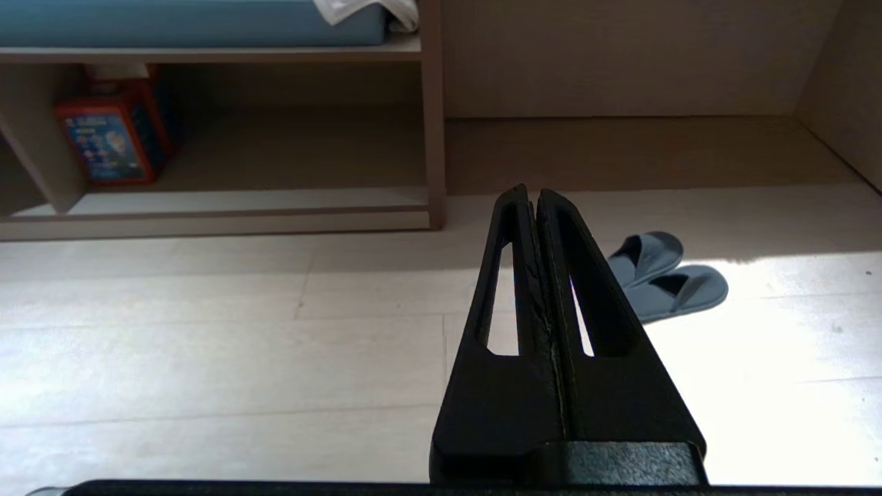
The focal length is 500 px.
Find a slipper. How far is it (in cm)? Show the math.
Position in the image: (686, 290)
Endpoints: (671, 271), (682, 314)
Size in the image = √((682 - 671)² + (314 - 271)²) = 44 px
Physical size ≈ 9.0 cm
Distance from the camera = focal length × physical size / size in the image = 500 × 9.0 / 44 = 102.3 cm
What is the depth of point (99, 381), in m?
0.847
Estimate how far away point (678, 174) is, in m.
1.371
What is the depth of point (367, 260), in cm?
109.0
